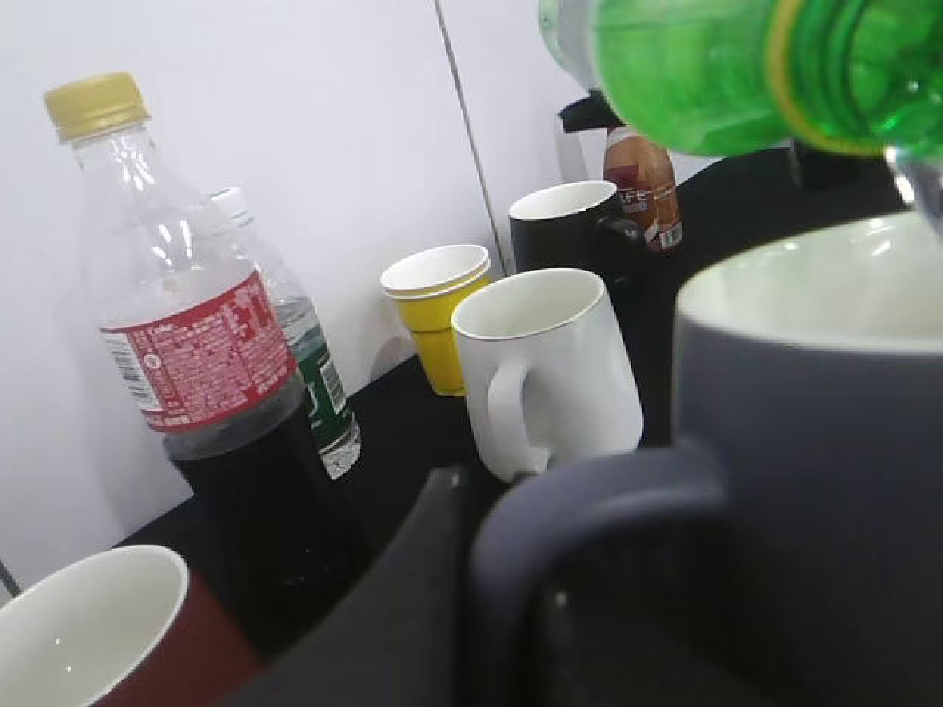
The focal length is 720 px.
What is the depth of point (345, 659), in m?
0.063
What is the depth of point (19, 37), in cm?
35.8
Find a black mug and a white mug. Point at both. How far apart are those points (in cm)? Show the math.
Black mug: pixel (570, 224), depth ≈ 52.0 cm
White mug: pixel (551, 396), depth ≈ 34.4 cm
Gap in the image plane ≈ 11.2 cm
Depth gap = 52.0 - 34.4 = 17.6 cm
Distance = √(gap in the image plane² + depth gap²) = √(11.2² + 17.6²) = 20.9 cm
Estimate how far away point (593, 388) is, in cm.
34.9
